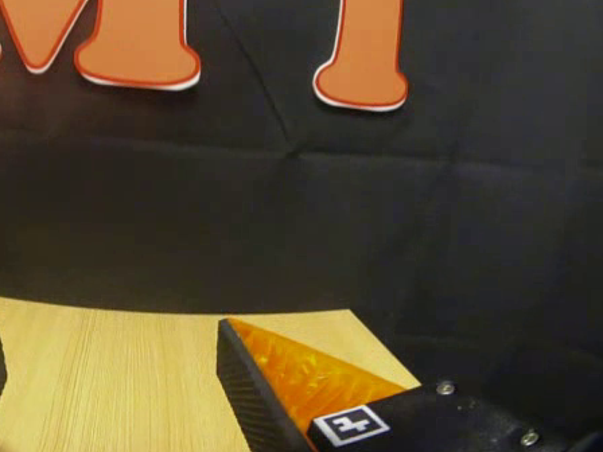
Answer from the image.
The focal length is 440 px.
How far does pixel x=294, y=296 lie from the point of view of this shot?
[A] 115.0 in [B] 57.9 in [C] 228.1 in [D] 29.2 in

D

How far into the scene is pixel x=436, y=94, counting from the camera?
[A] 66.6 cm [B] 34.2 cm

A

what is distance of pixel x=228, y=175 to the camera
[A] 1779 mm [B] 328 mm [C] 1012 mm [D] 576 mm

D

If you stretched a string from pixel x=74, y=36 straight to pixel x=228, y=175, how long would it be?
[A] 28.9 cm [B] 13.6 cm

A

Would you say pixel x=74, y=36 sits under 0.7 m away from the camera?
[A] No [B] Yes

B

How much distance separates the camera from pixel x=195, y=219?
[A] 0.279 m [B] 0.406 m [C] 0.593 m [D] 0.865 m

C

